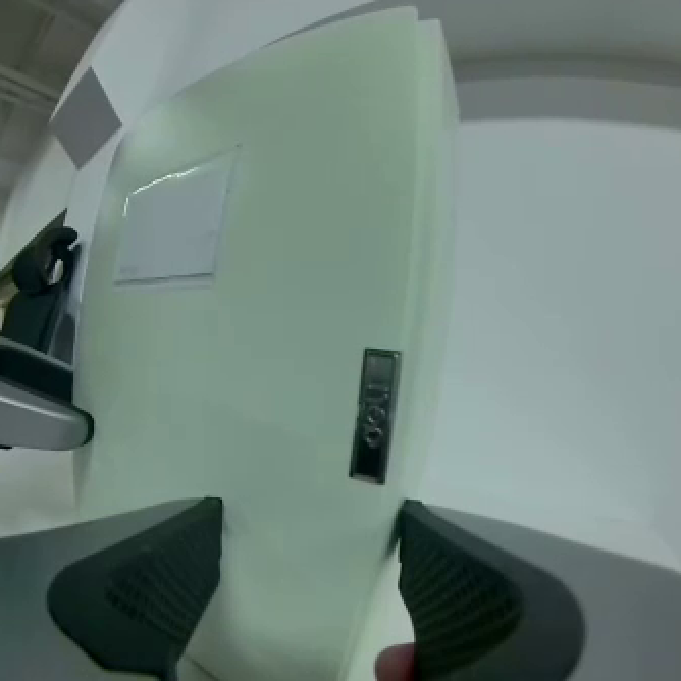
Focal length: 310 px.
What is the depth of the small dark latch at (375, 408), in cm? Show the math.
Physical span ≈ 3.5 cm
Edges: (367, 480), (383, 351)
Span in pixels = √((383 − 367)² + (480 − 351)²) = 130 px
Distance = focal length × physical span ÷ span in pixels = 310 × 3.5 ÷ 130 = 8.3 cm
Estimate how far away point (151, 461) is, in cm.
11.7
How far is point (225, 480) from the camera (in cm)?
9.9
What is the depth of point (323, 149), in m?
0.093
